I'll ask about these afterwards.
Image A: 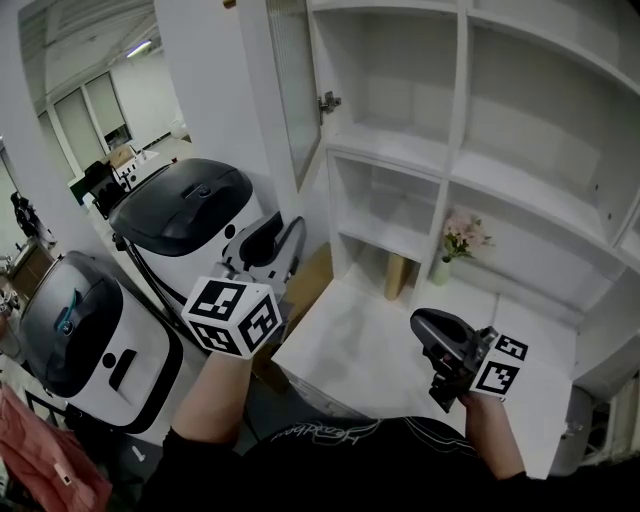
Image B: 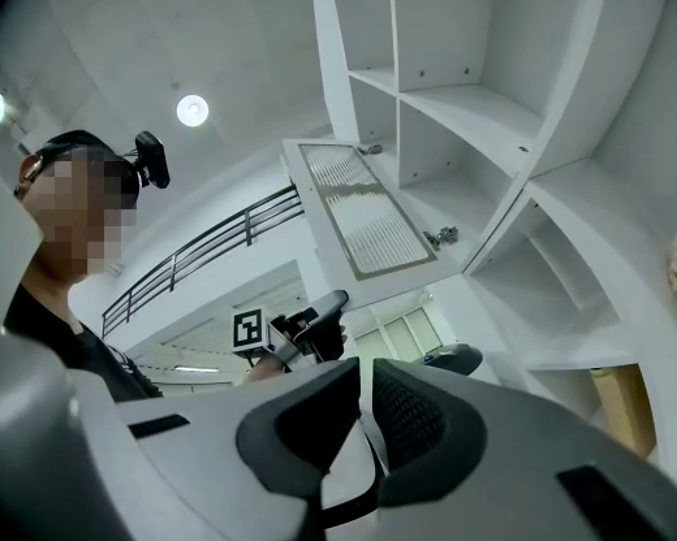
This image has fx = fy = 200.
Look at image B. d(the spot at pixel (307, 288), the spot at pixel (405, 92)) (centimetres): 175
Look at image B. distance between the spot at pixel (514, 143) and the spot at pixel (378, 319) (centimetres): 510
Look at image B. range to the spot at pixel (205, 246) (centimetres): 289
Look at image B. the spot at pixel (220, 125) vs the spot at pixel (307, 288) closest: spot at pixel (307, 288)
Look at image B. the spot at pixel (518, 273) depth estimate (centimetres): 35
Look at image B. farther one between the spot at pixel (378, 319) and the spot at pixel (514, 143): spot at pixel (378, 319)
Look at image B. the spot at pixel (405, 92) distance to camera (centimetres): 30
